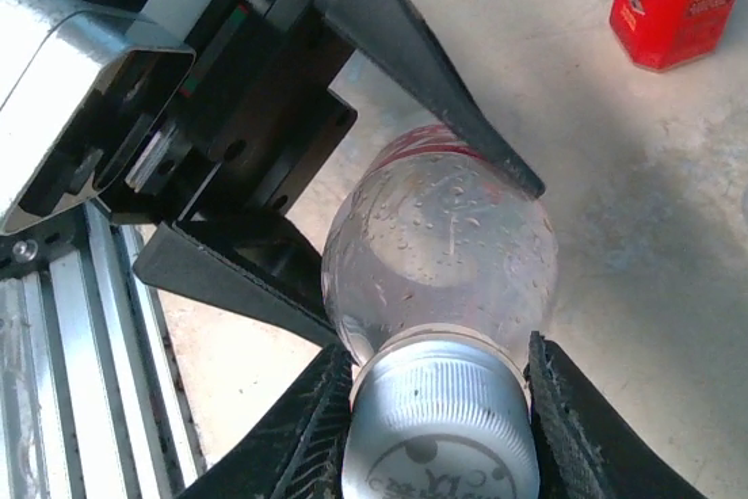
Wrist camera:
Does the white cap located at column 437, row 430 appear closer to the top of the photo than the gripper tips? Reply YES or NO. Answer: NO
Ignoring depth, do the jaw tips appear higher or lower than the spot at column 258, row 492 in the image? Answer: higher
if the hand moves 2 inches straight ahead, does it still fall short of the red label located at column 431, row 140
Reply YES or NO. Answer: YES
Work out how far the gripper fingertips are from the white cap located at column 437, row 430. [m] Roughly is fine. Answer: 0.02 metres
